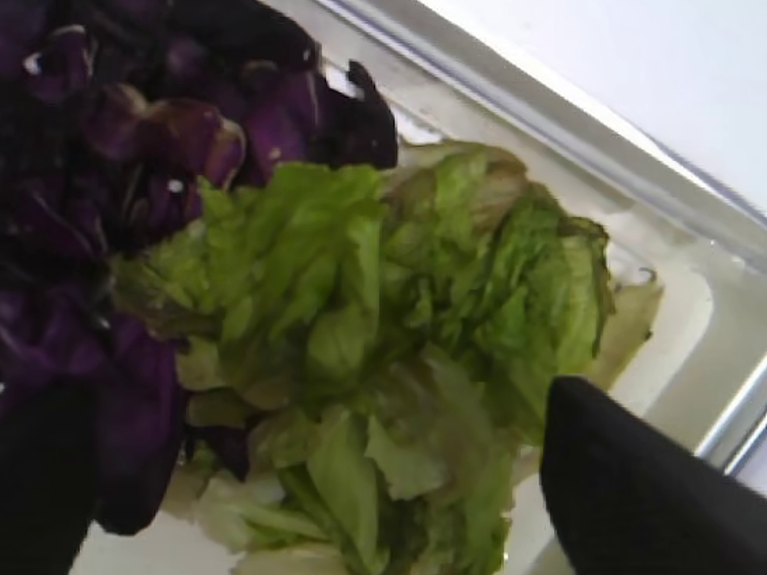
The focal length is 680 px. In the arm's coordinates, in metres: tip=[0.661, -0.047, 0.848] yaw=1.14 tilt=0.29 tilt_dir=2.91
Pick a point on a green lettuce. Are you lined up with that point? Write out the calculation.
Green lettuce: pixel (342, 304)
Where the gripper would land: (328, 383)
Error right in the picture ≈ 0.003 m
Error up in the picture ≈ 0.018 m
Picture right, in the arm's axes = (cos(yaw), sin(yaw)) = (cos(1.14), sin(1.14)) = (0.418, 0.909)
Picture up, in the arm's axes = (-sin(yaw), cos(yaw)) = (-0.909, 0.418)
Move = error right · picture right + error up · picture up = 0.003 · (0.418, 0.909) + 0.018 · (-0.909, 0.418) = (-0.015, 0.010) m
New position = tip + move = (0.661, -0.047) + (-0.015, 0.010) = (0.646, -0.037) m
Length of the move = √((-0.015)² + 0.010²) = 0.018 m
Lined up (within 0.02 m)? 0.018 < 0.02, so yes
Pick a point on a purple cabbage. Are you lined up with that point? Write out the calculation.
Purple cabbage: pixel (53, 137)
Where the gripper would land: (328, 383)
Error right in the picture ≈ -0.063 m
Error up in the picture ≈ 0.053 m
Picture right, in the arm's axes = (cos(yaw), sin(yaw)) = (cos(1.14), sin(1.14)) = (0.418, 0.909)
Picture up, in the arm's axes = (-sin(yaw), cos(yaw)) = (-0.909, 0.418)
Move = error right · picture right + error up · picture up = -0.063 · (0.418, 0.909) + 0.053 · (-0.909, 0.418) = (-0.075, -0.035) m
New position = tip + move = (0.661, -0.047) + (-0.075, -0.035) = (0.586, -0.082) m
Length of the move = √((-0.075)² + (-0.035)²) = 0.083 m
Lined up (within 0.02 m)? 0.083 ≥ 0.02, so no
